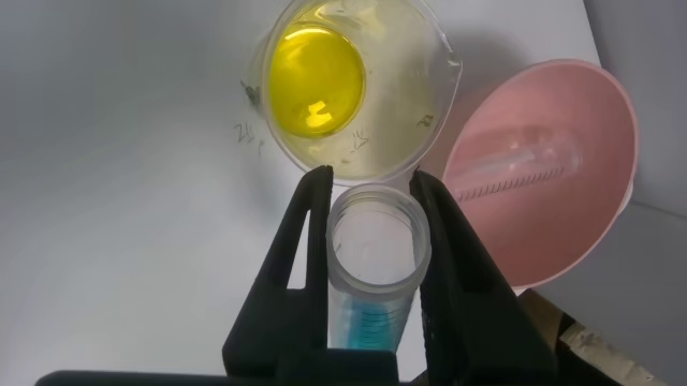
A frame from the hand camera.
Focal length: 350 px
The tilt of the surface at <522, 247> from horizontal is 71 deg.
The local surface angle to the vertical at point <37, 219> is 90 deg.
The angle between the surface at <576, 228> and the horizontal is 65 deg.
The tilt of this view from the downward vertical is 24 deg.
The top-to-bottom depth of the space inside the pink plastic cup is 6.0 cm.
